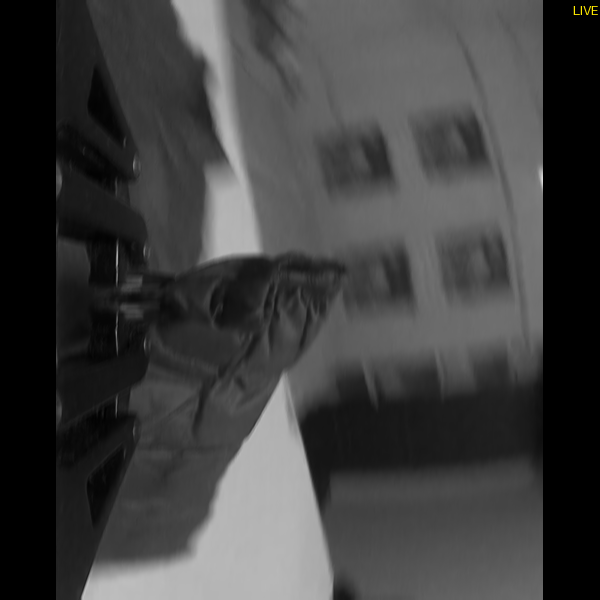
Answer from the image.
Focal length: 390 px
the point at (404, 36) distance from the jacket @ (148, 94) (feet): 7.9
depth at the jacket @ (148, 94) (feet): 1.1
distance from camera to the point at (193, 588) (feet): 1.0
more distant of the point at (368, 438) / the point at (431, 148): point at (368, 438)
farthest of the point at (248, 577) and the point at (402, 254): point at (402, 254)
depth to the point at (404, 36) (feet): 6.7
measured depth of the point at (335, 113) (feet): 7.6
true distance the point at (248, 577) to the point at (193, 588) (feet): 0.4
